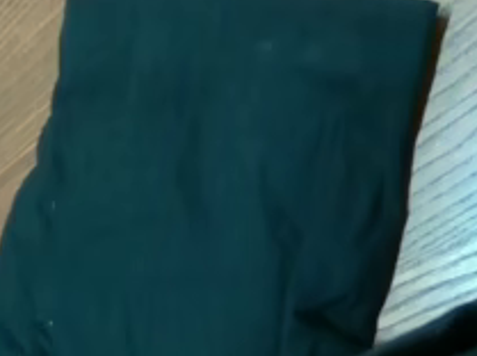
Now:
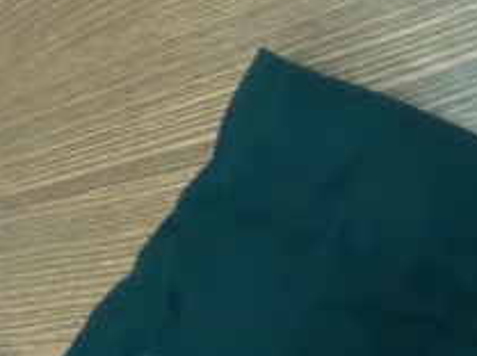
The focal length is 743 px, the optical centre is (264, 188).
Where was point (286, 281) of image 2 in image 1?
[107, 198]
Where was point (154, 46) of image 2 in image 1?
out of view
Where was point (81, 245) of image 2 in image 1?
out of view
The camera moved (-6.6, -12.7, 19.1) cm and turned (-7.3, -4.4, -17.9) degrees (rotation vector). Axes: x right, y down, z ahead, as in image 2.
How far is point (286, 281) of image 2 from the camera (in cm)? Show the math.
Match in image 1: (107, 198)
Lens distortion: small
With the camera's turn undone = (107, 198) rotated by (7.3, 4.4, 17.9) degrees = (183, 65)
Shift in y = 65 − 281 = -216 px
Pixels from centre = 65 − 188 = -123 px
Depth = (focal length × move down − pixels from centre × move ahead) / shift = (743 × (-12.7) − (-123) × 19.1) / (-216) = (-9436.1 − (-2349.3)) / (-216) = -7086.8 / (-216) = 32.8 cm
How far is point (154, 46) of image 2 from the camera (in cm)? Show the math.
Match in image 1: out of view, so can't triangulate
Depth ≈ 39.9 cm
